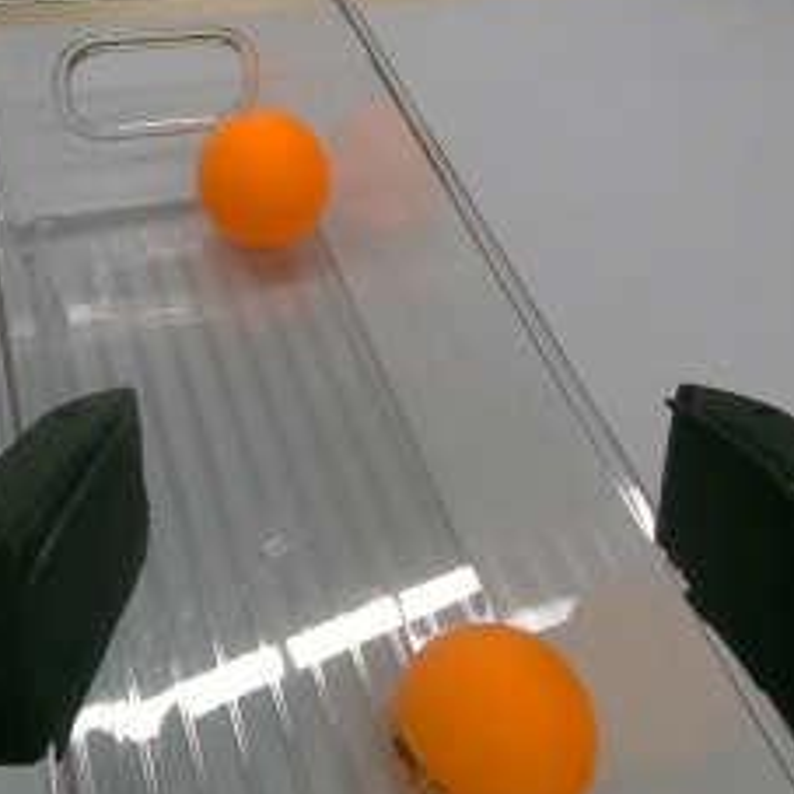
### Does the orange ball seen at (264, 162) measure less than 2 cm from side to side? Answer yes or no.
No.

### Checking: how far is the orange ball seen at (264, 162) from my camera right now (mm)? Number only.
215

